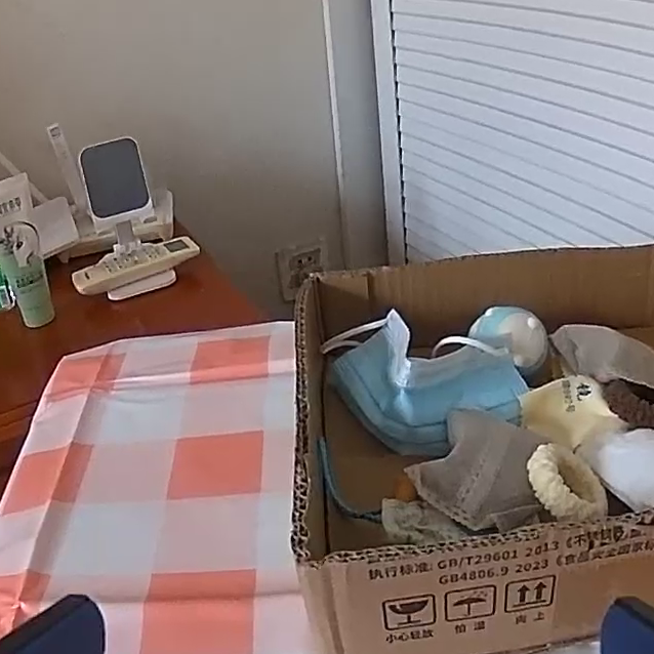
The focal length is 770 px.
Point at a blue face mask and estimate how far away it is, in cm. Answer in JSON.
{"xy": [399, 397], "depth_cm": 39.1}
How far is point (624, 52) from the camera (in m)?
0.618
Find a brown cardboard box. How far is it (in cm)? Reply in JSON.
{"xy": [495, 596], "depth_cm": 29.3}
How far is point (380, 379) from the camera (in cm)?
42.4
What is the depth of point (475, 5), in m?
0.779
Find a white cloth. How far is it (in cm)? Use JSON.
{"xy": [649, 466], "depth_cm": 34.5}
